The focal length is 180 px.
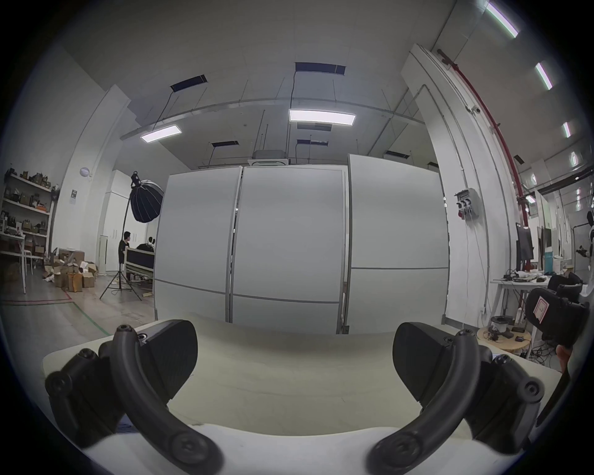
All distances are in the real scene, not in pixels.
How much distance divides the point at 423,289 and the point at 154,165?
9720 millimetres

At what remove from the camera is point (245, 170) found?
1.628 meters

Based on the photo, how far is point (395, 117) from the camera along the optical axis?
10.724 feet

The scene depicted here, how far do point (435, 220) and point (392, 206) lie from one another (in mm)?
570

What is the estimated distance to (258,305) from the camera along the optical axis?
1446 mm

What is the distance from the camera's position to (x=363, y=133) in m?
5.626

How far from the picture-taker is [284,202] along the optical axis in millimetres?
1566

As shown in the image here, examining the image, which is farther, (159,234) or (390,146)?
(390,146)

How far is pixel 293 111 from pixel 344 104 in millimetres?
1542

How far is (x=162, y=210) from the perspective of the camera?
160.0cm

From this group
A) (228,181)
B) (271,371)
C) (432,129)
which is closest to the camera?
(271,371)

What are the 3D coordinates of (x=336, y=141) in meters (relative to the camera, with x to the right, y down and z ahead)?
(1.581, -3.931, 6.313)

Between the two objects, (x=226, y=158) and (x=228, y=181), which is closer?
(x=228, y=181)

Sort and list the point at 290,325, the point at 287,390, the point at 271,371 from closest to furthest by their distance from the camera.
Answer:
the point at 287,390 < the point at 271,371 < the point at 290,325

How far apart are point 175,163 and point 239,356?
984.1cm

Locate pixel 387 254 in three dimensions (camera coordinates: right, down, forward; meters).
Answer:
(0.822, 0.144, 1.460)

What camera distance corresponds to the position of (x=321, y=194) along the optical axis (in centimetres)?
156.2

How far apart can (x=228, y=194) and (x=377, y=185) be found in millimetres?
1449

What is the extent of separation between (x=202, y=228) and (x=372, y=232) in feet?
5.229

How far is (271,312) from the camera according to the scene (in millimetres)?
1435

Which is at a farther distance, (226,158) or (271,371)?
(226,158)

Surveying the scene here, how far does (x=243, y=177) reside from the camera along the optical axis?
1.617 m

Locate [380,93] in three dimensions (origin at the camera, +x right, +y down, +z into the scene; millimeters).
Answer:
(2370, -4099, 3463)
